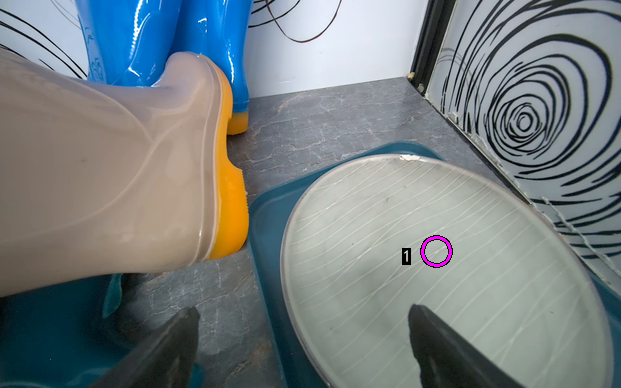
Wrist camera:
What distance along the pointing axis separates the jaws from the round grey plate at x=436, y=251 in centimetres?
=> 7.3 cm
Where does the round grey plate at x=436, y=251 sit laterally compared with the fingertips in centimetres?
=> right by 10.4 cm
